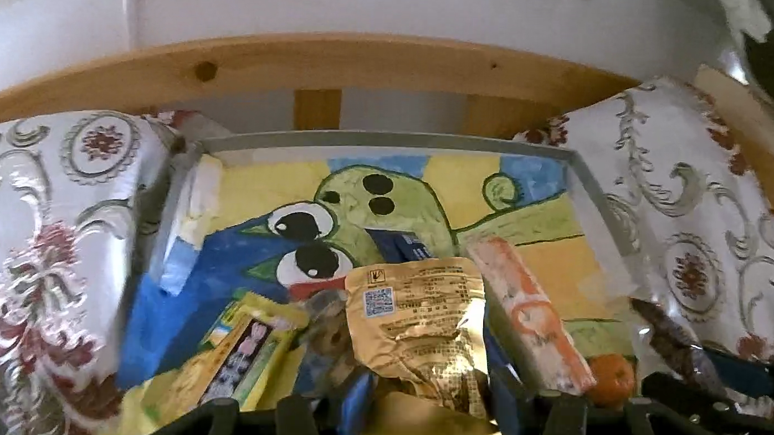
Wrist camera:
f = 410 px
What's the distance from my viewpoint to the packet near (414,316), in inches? Roughly 5.8 inches.
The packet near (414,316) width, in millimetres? Roughly 46 millimetres.
